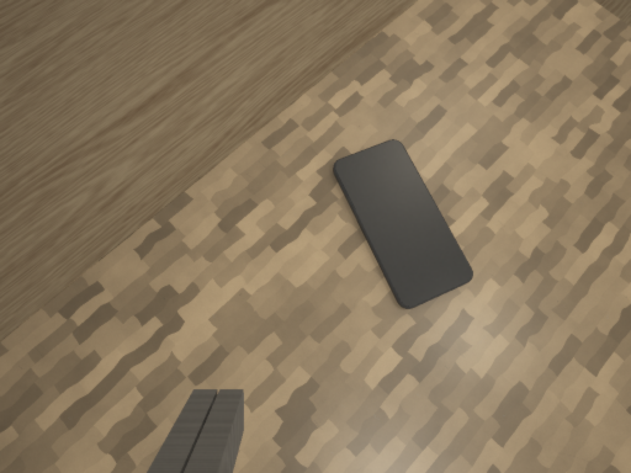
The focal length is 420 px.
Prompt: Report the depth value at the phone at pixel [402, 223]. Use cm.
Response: 39 centimetres

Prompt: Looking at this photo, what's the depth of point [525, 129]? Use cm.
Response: 44 centimetres

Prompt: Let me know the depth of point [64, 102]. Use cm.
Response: 136 centimetres

